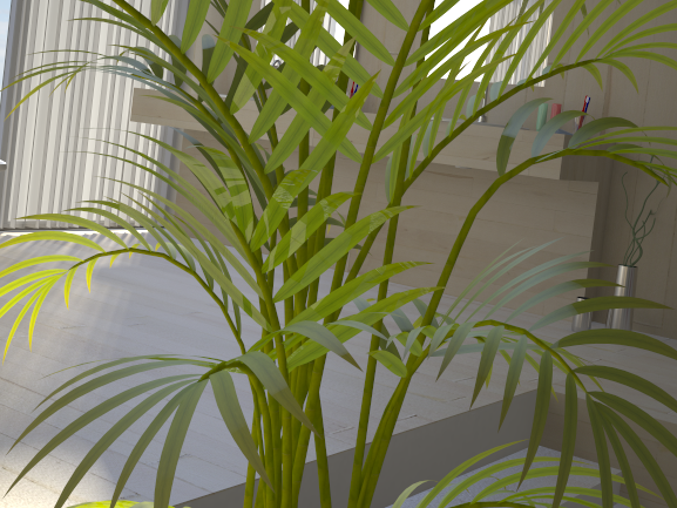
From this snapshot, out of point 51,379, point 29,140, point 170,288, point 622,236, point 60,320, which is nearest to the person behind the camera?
point 51,379

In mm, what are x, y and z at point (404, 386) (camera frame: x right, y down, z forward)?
(63, 126, 1012)

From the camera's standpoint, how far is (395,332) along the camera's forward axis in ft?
12.3

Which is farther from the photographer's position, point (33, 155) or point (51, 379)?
point (33, 155)

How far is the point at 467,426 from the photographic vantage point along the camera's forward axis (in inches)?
110

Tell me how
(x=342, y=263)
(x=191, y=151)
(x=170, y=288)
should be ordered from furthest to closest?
(x=191, y=151) > (x=170, y=288) > (x=342, y=263)

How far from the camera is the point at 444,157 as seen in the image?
14.0 feet

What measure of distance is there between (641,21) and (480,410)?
1.84 metres

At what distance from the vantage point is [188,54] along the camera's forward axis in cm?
571

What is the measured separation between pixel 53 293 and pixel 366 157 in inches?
118

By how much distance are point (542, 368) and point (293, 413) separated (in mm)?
205

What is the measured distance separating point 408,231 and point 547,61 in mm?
1004

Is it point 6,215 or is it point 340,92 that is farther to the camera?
point 6,215

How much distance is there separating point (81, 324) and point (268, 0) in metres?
2.71

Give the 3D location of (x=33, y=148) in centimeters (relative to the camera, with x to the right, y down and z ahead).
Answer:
(-149, -52, 506)

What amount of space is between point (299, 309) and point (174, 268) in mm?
3674

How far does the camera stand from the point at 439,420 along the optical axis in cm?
268

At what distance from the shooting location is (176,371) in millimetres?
2851

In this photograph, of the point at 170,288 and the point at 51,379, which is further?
the point at 170,288

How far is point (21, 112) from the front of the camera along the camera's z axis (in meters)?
4.92

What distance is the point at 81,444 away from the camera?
2186 mm

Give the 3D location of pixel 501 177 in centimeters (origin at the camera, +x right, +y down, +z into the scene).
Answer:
(15, -7, 98)

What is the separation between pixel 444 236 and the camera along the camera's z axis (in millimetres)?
4745
